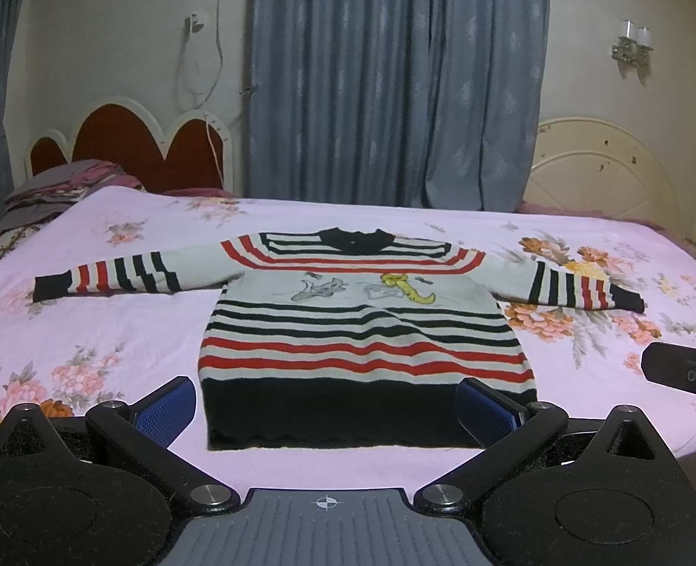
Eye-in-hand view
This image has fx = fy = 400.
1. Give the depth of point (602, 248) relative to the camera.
about 0.86 meters
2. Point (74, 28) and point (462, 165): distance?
about 2.33 meters
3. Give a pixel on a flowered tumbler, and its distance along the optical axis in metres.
I can't find the flowered tumbler in this picture.
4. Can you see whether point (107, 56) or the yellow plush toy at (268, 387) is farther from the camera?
I can't answer that: there isn't a yellow plush toy in the photo.
